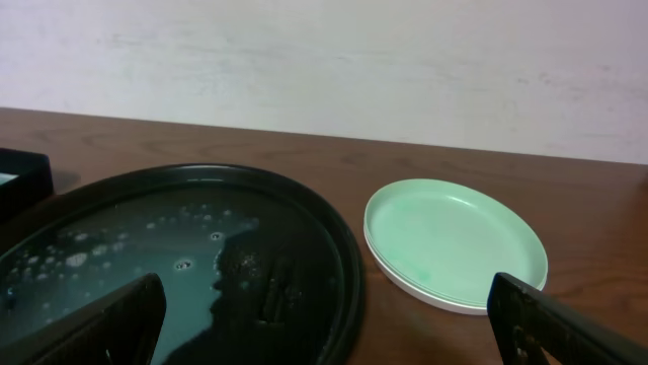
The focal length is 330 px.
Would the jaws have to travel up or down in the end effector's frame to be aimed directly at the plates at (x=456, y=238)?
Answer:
down
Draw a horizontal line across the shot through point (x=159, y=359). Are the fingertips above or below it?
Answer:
above
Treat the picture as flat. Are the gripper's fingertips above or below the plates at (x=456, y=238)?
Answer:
below
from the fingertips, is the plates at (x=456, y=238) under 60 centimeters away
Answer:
yep
